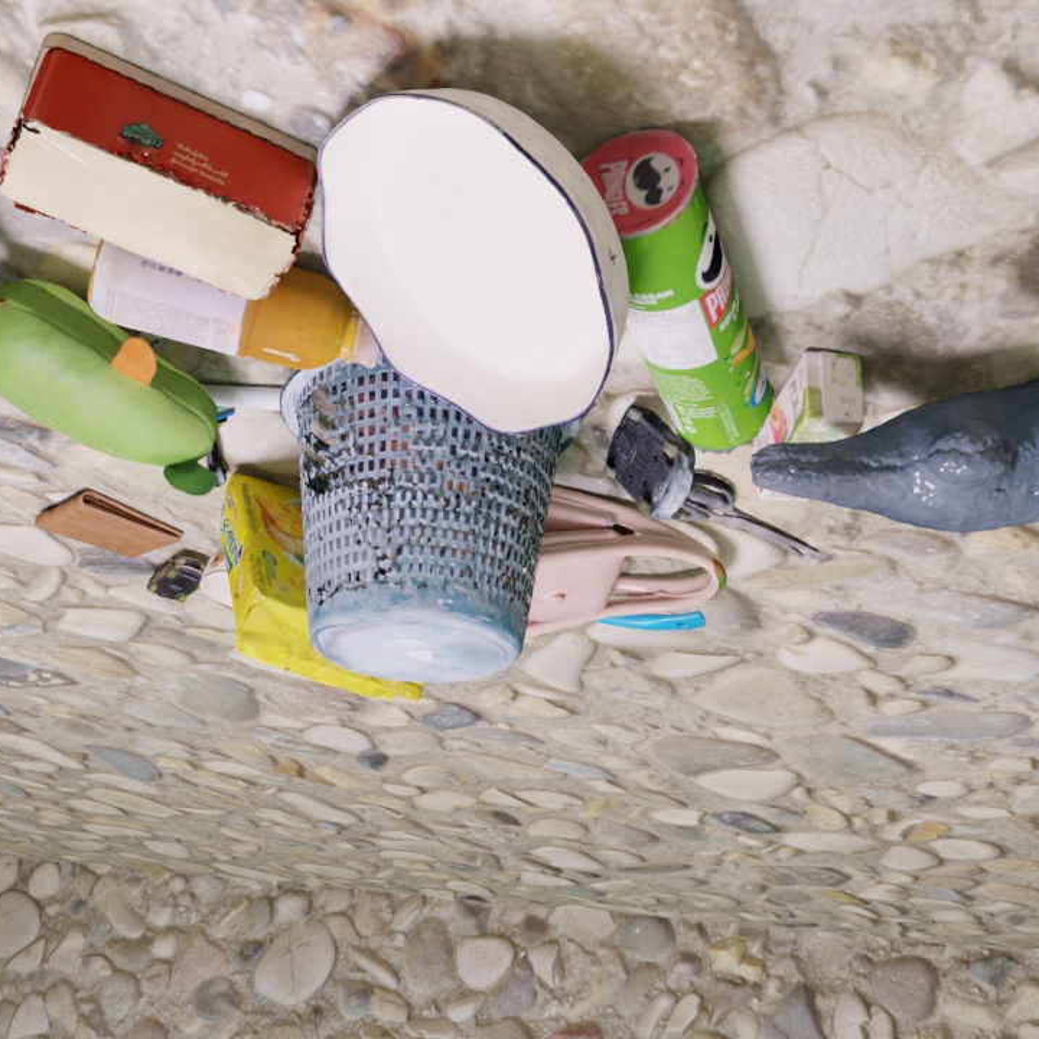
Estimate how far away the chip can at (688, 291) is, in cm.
78.8
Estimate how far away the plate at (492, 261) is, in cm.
72.7
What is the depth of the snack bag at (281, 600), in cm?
110.0
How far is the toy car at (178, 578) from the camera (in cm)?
137.1
